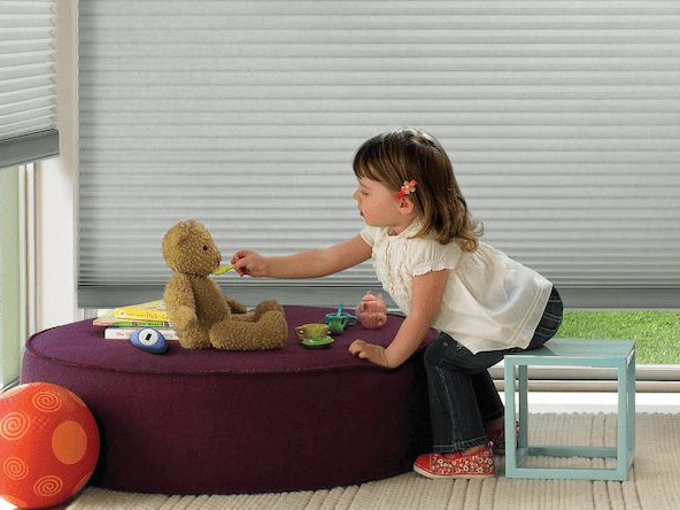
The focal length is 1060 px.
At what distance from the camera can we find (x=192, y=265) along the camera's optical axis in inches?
103

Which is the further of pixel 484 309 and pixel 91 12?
pixel 91 12

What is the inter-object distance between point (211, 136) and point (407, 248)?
3.90ft

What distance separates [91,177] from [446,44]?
1.28 meters

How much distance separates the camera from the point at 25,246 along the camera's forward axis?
11.7 ft

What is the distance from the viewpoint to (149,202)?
360cm

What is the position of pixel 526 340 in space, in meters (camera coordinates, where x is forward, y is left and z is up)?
(2.62, -0.46, -0.21)

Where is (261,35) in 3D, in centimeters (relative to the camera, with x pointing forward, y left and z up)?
(354, 26, 73)

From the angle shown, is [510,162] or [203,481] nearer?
[203,481]

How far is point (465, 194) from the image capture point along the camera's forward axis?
354 centimetres

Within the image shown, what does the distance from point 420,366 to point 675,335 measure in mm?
1610

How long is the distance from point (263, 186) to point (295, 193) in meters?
0.11

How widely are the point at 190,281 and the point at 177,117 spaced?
1.11 m

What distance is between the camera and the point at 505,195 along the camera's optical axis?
352cm

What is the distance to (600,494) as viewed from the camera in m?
2.47

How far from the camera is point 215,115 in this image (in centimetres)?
356

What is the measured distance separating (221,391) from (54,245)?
1.44 meters

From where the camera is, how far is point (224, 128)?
3.56m

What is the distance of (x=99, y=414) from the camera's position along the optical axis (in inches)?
96.6

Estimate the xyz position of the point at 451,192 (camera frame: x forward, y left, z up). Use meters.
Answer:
(2.62, -0.28, 0.15)

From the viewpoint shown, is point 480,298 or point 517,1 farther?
point 517,1
